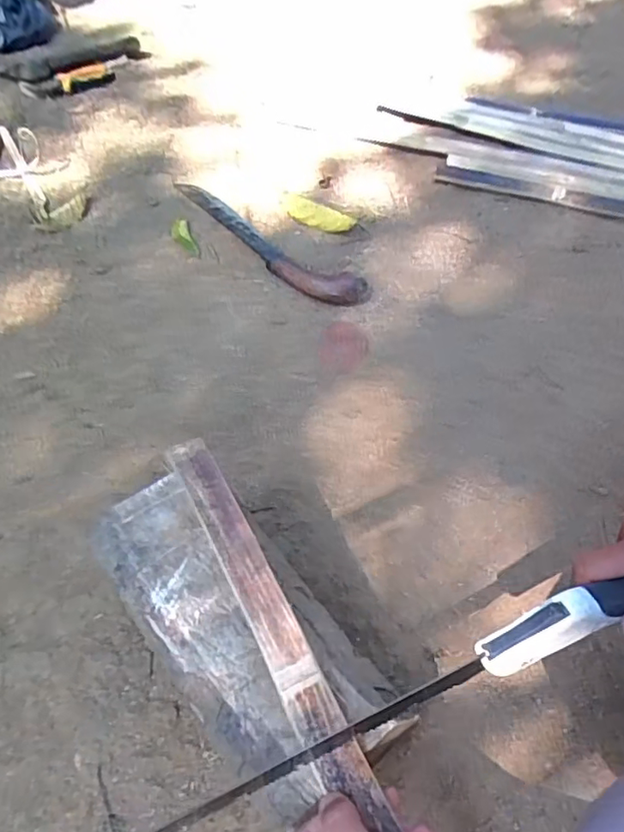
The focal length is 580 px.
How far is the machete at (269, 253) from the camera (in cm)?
88.3
